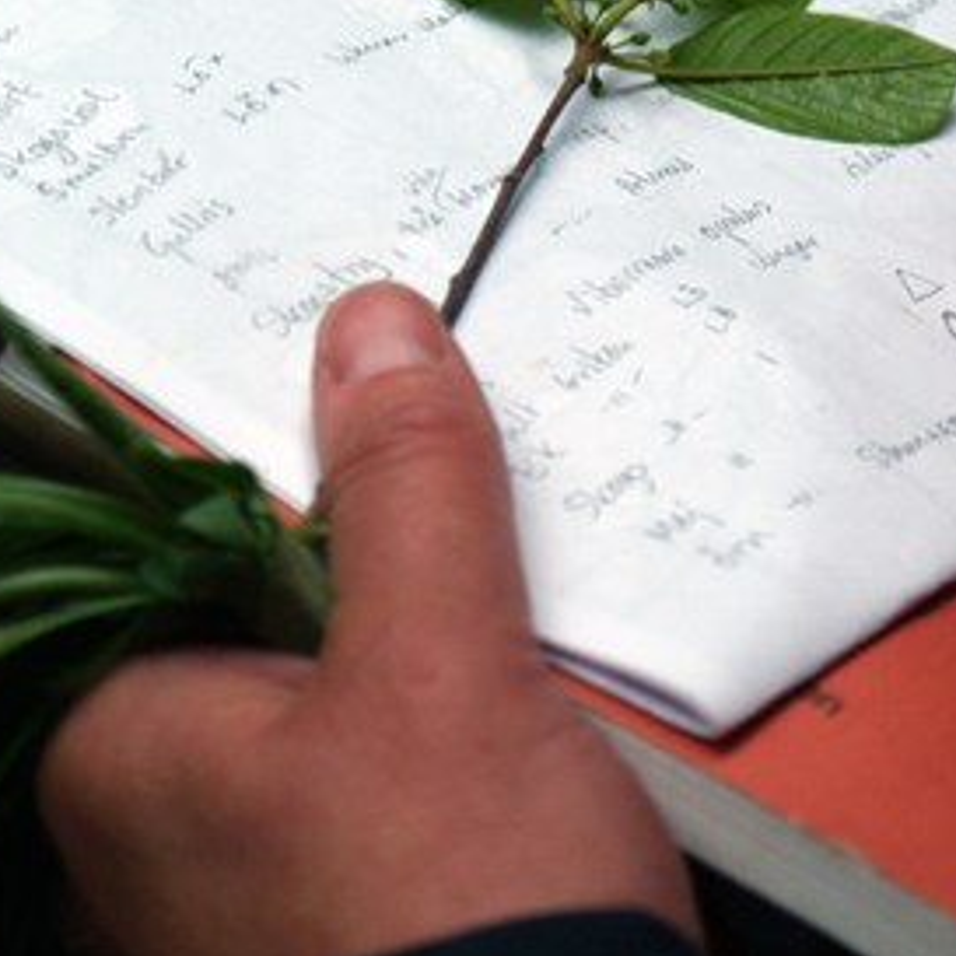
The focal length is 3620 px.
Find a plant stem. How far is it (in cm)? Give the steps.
Location: (516, 176)
Edges: (446, 323), (593, 36)
Size in the image = sqrt((593 - 446)^2 + (323 - 36)^2) = 322 px
Actual size ≈ 5.1 cm
Depth = focal length * actual size / size in the image = 3620 * 5.1 / 322 = 57.3 cm
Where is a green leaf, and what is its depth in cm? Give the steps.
Location: (817, 75)
Edges: (653, 64), (954, 89)
Size in the image = sqrt((954 - 653)^2 + (89 - 64)^2) = 302 px
Actual size ≈ 4.8 cm
Depth = focal length * actual size / size in the image = 3620 * 4.8 / 302 = 57.5 cm
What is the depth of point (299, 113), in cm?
55.1
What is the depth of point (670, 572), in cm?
50.0
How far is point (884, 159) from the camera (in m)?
0.57
